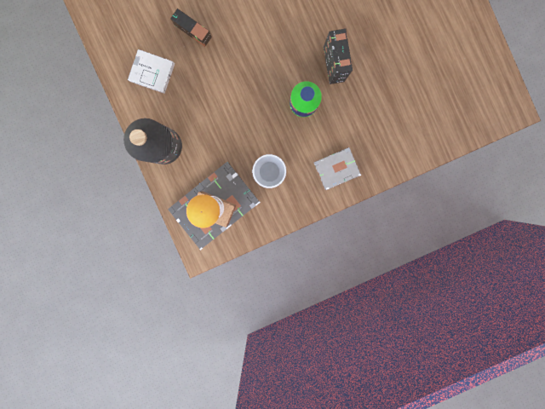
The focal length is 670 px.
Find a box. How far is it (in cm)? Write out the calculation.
Position in the image: (191, 27)
Edges: (172, 14), (209, 40)
Size in pixels = √((209 − 172)² + (40 − 14)²) = 45 px
Actual size ≈ 9.8 cm
Depth = focal length × actual size / size in pixels = 670 × 9.8 / 45 = 145.9 cm
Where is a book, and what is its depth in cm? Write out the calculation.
Position in the image: (222, 188)
Edges: (184, 229), (243, 182)
Size in pixels = √((243 − 184)² + (229 − 182)²) = 75 px
Actual size ≈ 17.8 cm
Depth = focal length × actual size / size in pixels = 670 × 17.8 / 75 = 159.0 cm
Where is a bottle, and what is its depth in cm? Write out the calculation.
Position in the image: (152, 141)
Edges: (143, 160), (161, 125)
Size in pixels = √((161 − 143)² + (160 − 125)²) = 39 px
Actual size ≈ 8.1 cm
Depth = focal length × actual size / size in pixels = 670 × 8.1 / 39 = 139.2 cm
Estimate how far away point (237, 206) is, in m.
1.568
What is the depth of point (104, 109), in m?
2.214
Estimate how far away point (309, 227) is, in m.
2.226
